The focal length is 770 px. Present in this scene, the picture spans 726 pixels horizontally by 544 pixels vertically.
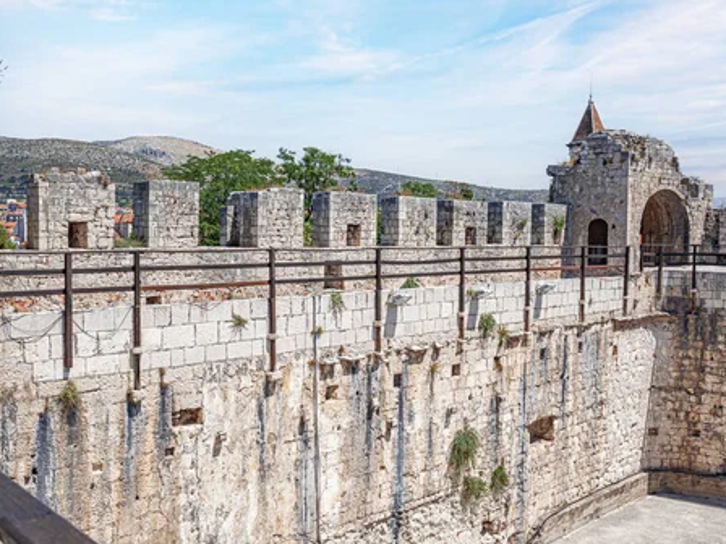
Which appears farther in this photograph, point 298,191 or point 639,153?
point 639,153

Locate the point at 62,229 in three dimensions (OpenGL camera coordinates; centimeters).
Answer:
(-378, 54, -958)

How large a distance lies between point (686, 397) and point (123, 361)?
1140cm

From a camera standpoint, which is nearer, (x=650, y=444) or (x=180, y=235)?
(x=180, y=235)

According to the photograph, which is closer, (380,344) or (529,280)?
(380,344)

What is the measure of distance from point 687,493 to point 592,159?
7.75 m

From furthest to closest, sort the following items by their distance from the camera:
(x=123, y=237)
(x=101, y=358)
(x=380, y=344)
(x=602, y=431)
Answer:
1. (x=123, y=237)
2. (x=602, y=431)
3. (x=380, y=344)
4. (x=101, y=358)

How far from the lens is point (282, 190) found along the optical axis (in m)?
11.5

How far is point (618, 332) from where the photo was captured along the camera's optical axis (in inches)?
534

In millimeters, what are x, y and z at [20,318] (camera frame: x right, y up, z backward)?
(-2865, -386, -6360)

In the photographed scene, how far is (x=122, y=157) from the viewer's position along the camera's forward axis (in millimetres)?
46699

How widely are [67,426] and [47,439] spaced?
0.61 ft

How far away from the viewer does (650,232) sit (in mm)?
20506

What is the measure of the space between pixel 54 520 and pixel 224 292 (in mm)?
9993

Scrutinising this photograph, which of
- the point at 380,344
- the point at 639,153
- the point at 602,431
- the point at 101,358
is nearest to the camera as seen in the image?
the point at 101,358

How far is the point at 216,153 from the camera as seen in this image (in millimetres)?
40567

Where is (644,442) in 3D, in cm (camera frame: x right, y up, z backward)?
(527, -321, -1454)

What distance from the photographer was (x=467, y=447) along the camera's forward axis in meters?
10.3

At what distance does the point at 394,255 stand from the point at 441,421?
4.33 meters

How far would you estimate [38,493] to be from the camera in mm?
6350

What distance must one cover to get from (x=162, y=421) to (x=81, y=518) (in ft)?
3.54

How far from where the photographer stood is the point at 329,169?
36.6 meters

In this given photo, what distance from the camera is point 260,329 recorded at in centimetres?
801
